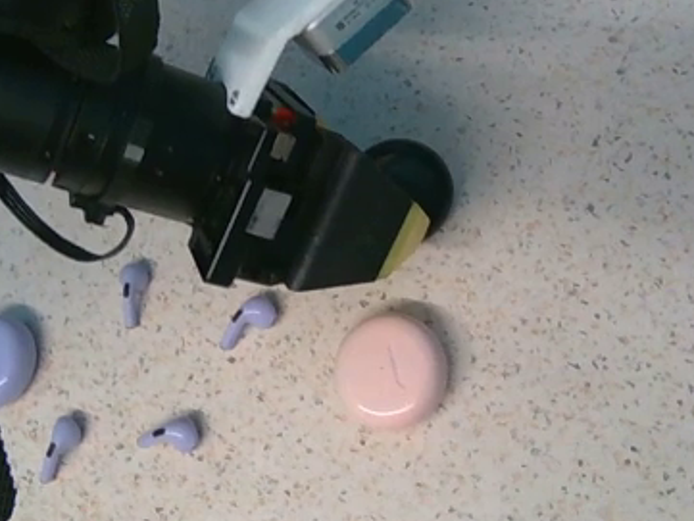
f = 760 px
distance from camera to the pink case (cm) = 31.5
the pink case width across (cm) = 4.8
